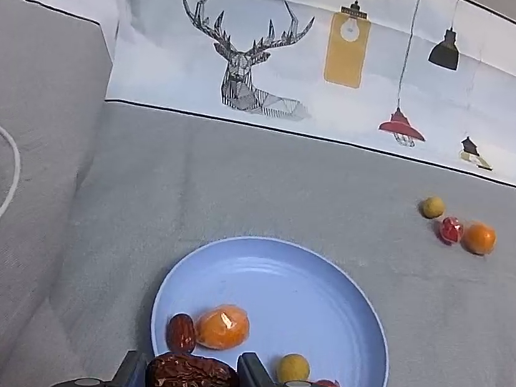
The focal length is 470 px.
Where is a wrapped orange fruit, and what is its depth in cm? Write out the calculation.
Location: (223, 326)
Opposite edges: (196, 327), (249, 327)
Apparent size = 249 - 196 = 53 px
Actual size ~ 4.1 cm
Depth = focal length * actual size / apparent size = 470 * 4.1 / 53 = 36.4 cm
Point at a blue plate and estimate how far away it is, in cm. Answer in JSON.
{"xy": [271, 283], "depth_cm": 40.9}
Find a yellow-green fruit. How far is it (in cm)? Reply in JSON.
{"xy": [293, 367], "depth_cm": 34.4}
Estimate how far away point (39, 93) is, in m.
0.335
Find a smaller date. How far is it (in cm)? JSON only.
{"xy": [181, 332], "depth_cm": 34.6}
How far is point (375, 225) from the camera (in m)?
0.493
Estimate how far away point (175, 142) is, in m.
0.521
